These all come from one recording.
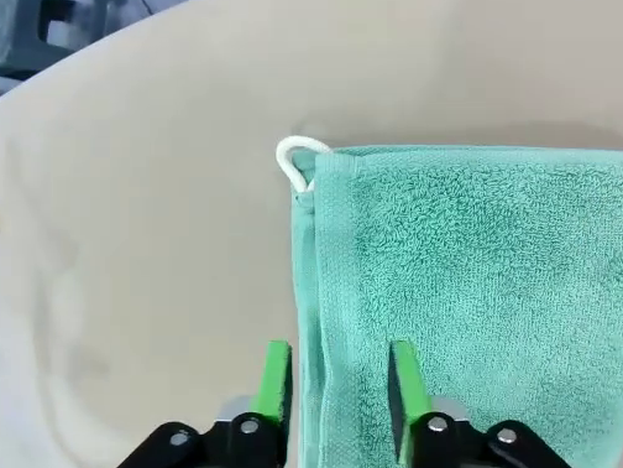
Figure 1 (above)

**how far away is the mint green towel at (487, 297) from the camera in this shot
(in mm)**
around 177 millimetres

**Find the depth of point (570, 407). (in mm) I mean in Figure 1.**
around 169 millimetres

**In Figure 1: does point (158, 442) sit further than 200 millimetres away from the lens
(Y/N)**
N

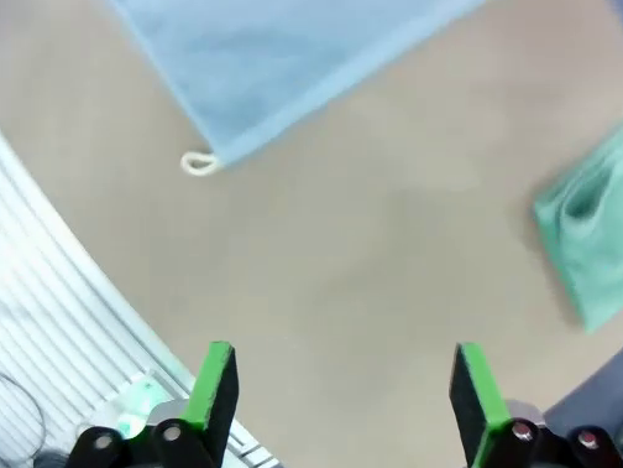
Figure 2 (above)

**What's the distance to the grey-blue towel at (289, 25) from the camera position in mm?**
around 358 millimetres

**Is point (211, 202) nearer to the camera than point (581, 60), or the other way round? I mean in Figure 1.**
point (581, 60)

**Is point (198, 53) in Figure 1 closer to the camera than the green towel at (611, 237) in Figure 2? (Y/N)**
Y

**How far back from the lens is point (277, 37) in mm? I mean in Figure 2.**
around 360 millimetres

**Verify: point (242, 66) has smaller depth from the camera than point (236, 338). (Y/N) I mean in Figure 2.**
Y

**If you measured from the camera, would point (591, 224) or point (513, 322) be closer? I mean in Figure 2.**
point (591, 224)

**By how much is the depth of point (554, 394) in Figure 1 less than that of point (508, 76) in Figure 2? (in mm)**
208 millimetres

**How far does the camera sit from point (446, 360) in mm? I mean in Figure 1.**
around 186 millimetres

